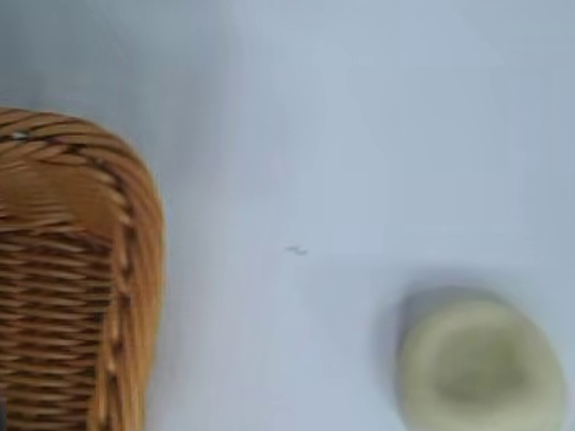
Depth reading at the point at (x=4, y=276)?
13.2 in
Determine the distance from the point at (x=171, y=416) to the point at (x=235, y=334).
1.6 in
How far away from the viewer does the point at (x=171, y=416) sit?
12.9 in
